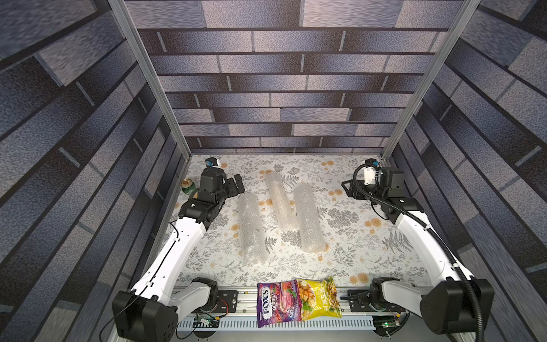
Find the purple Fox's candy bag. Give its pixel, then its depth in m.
(277, 302), 0.730 m
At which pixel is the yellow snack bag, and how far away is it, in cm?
(319, 299), 72.4 cm
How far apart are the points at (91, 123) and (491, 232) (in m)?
1.269
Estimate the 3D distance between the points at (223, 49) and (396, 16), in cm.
66.4
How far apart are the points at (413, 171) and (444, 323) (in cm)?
78.3
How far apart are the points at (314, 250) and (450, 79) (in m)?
0.861
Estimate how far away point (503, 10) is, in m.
0.613
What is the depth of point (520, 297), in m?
0.575
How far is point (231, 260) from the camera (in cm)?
84.8
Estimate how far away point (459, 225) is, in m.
0.765
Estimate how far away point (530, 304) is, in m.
0.554
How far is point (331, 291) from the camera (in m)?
0.757
